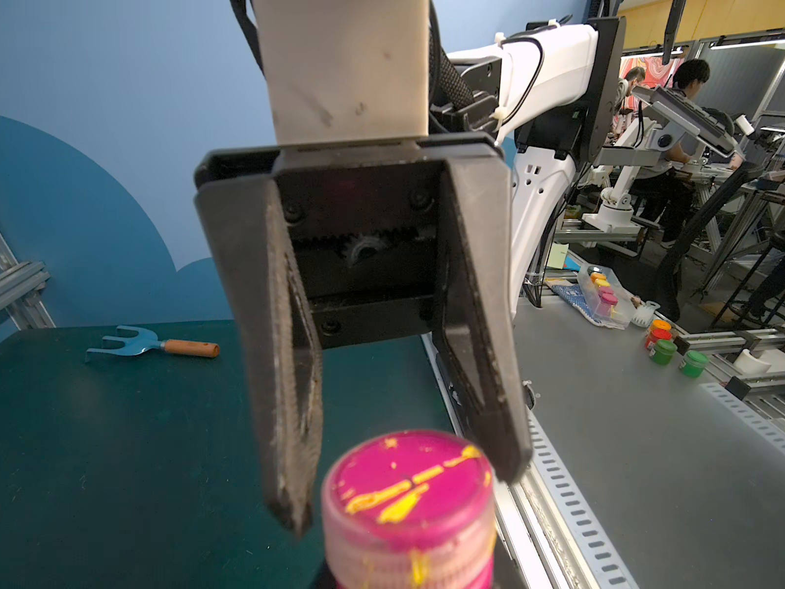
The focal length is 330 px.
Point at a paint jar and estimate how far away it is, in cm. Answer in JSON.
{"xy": [409, 506], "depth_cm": 6.2}
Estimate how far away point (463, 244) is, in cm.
8.3
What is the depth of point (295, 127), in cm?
9.9
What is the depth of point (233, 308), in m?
0.07
